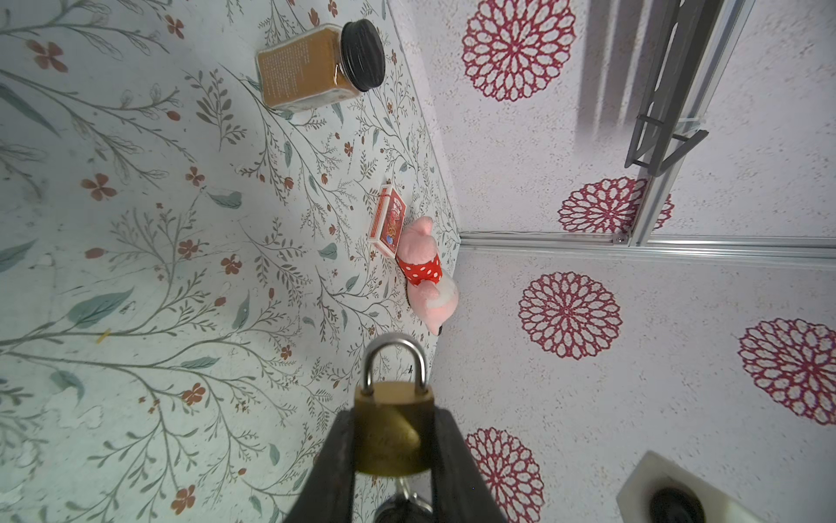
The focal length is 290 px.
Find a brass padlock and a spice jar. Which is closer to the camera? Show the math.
Brass padlock: at (393, 405), depth: about 8.7 cm
Spice jar: at (326, 66), depth: about 22.2 cm
Comparison: 8.7 < 22.2
Closer: brass padlock
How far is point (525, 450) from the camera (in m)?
0.584
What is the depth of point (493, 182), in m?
0.708
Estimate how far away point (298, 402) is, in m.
0.320
